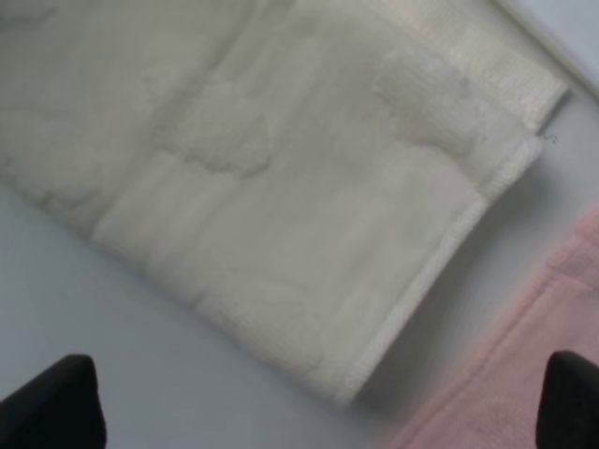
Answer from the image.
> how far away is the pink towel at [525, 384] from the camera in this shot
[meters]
That's 0.204 meters.
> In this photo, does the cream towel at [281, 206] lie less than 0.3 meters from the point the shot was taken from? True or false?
true
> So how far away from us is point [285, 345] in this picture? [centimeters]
I'd estimate 19.1 centimeters.
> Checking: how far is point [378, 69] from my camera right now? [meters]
It's 0.174 meters away.
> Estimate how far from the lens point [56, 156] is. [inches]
Around 7.3 inches.
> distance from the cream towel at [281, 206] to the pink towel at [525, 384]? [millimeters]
I get 108 millimeters.
